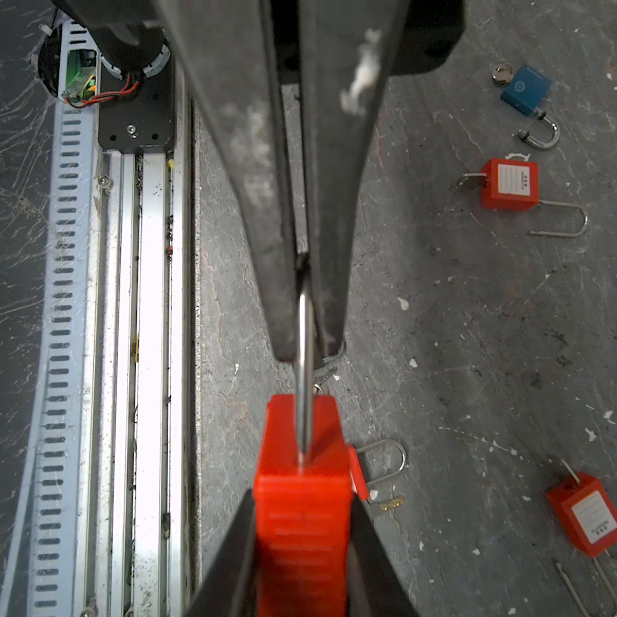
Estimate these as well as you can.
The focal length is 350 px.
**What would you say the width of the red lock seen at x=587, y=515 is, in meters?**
0.043 m

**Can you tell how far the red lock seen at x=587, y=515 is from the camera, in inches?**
11.1 in

